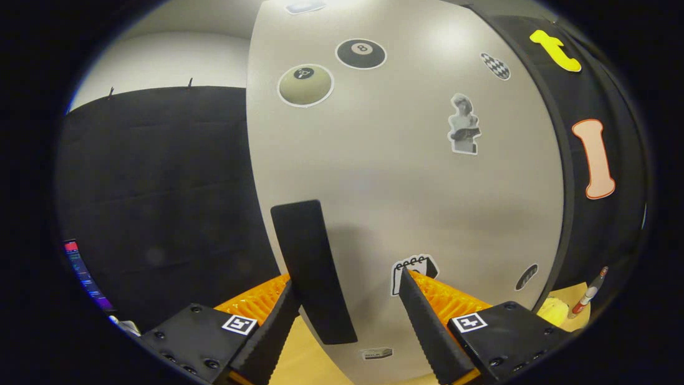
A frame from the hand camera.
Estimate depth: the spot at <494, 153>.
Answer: 6.2 inches
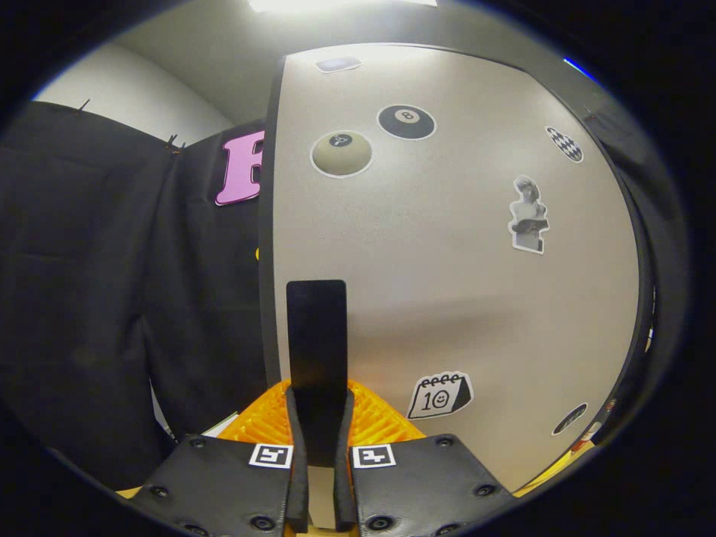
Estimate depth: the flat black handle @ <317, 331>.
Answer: 4.5 inches
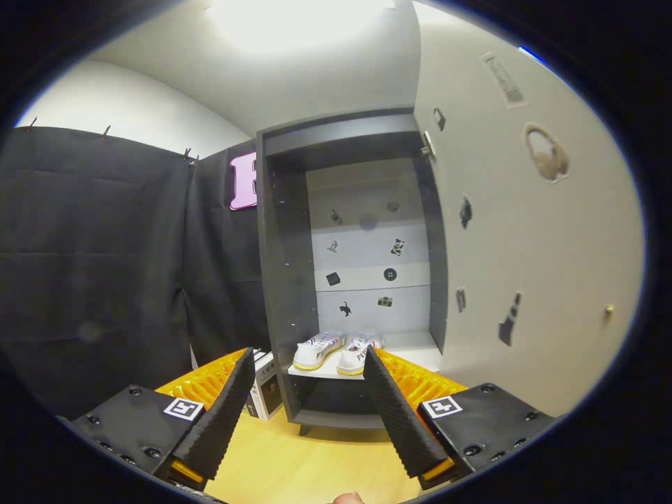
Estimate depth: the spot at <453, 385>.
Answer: 3.3 inches
